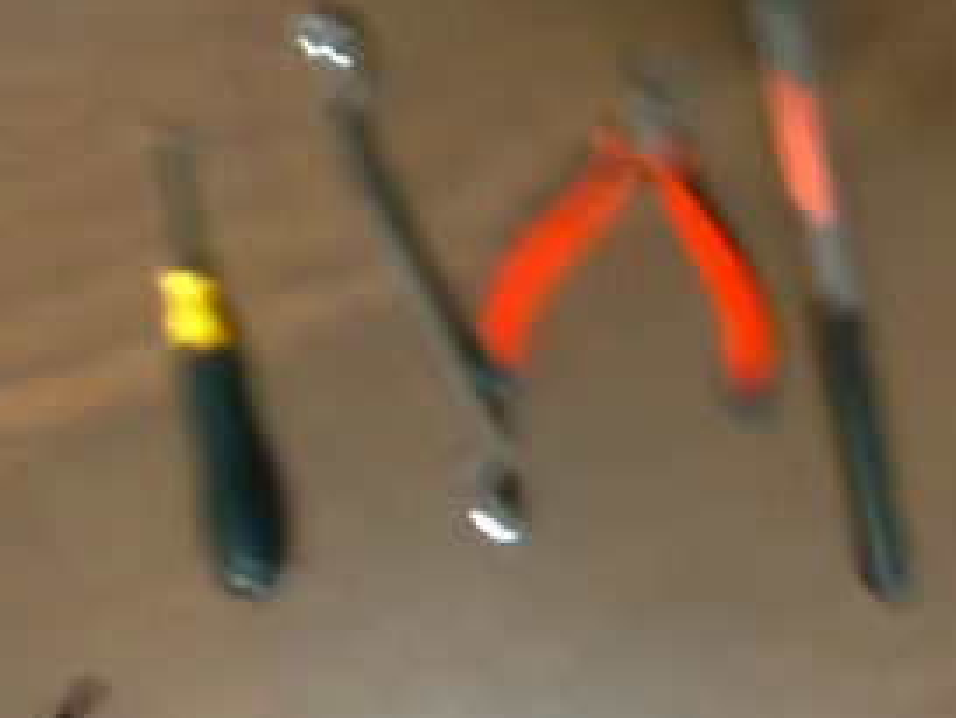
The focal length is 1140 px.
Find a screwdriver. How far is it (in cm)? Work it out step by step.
Pixel: (239, 481)
Endpoints: (161, 129), (261, 598)
Apparent span = √((261 − 161)² + (598 − 129)²) = 480 px
True span ≈ 15.0 cm
Distance from the camera = focal length × true span ÷ apparent span = 1140 × 15.0 ÷ 480 = 35.6 cm
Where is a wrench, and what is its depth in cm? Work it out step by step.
Pixel: (323, 29)
Endpoints: (320, 9), (516, 542)
Apparent span = √((516 − 320)² + (542 − 9)²) = 568 px
True span ≈ 17.2 cm
Distance from the camera = focal length × true span ÷ apparent span = 1140 × 17.2 ÷ 568 = 34.5 cm
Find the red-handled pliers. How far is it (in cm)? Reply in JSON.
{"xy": [642, 155], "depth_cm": 32.7}
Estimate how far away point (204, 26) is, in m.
0.354
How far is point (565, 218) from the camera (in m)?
0.330
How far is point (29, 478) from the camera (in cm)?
36.3
